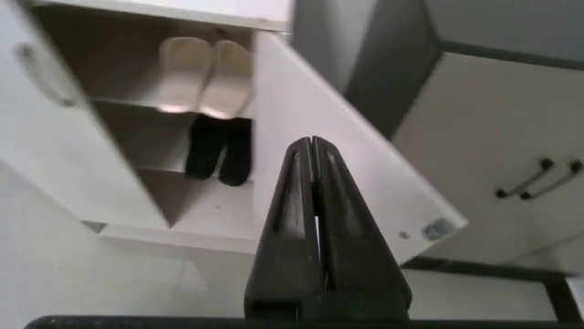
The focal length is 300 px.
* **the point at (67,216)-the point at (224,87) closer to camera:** point at (224,87)
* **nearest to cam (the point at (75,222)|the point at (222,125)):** point at (222,125)
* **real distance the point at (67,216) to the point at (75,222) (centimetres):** 3.2
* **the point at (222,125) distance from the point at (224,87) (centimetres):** 22.6
